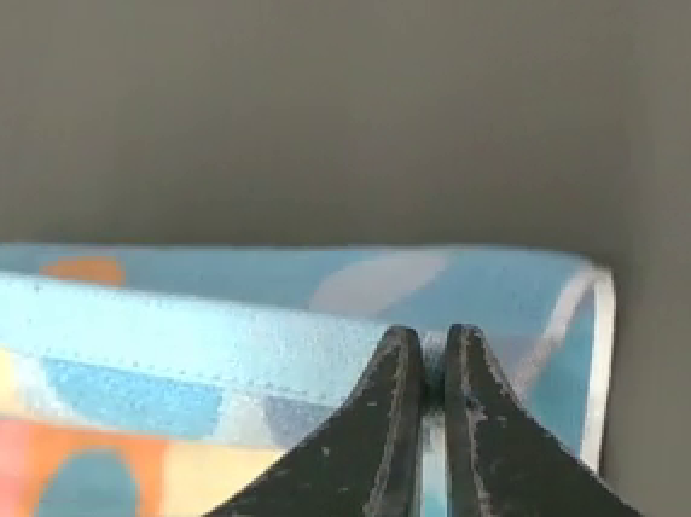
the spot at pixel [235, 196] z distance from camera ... 14.7 in
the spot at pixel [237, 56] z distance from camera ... 15.3 in
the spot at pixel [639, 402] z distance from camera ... 11.5 in
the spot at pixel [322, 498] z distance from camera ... 3.3 in
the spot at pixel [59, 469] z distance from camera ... 14.5 in
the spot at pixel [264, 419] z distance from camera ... 6.6 in
